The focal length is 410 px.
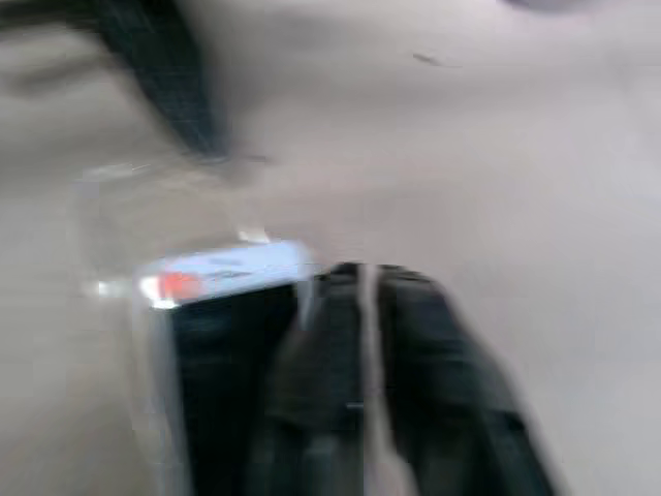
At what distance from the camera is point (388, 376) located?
0.244 feet

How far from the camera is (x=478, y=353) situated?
0.06m

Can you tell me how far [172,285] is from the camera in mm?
102

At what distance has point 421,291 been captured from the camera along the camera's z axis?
0.08 meters

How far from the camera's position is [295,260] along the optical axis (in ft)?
0.35

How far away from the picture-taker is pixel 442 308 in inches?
2.82

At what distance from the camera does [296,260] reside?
0.11 metres

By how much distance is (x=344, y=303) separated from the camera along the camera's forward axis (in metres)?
0.07

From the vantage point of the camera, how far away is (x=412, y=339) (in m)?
0.07
